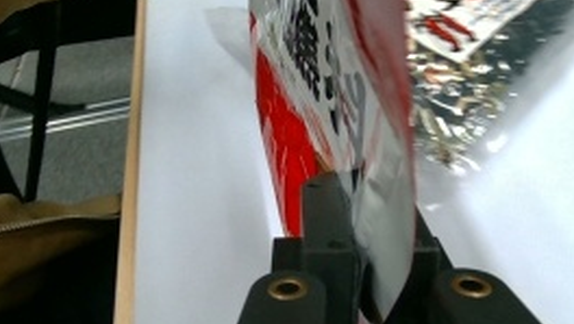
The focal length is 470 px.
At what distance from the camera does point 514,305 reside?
2.54 inches

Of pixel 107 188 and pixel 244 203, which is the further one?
pixel 107 188

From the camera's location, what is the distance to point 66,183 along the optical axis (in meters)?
1.24

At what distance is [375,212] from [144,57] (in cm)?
32.5

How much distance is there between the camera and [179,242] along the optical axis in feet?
0.80

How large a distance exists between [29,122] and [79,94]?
157 millimetres

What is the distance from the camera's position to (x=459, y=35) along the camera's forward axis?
0.943 ft

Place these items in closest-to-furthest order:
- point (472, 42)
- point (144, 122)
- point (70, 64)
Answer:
point (472, 42), point (144, 122), point (70, 64)

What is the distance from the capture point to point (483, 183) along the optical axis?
0.787ft

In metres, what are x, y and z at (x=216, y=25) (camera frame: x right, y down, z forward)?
(-0.054, -0.105, 0.369)

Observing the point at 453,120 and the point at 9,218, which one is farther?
the point at 9,218

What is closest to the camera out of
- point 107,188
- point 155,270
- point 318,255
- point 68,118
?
point 318,255

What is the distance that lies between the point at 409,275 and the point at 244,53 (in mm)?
286

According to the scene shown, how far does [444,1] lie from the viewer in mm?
314

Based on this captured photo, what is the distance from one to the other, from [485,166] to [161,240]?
17.5 centimetres

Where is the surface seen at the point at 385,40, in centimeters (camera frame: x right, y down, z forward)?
(1.3, -1.6, 6.2)

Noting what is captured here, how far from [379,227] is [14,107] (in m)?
1.47

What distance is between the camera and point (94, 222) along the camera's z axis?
0.32 metres

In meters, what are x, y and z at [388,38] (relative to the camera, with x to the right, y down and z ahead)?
(0.013, -0.016, 0.061)

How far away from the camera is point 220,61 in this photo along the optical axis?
340 mm

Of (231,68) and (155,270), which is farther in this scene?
(231,68)

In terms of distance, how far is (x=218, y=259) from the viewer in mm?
234
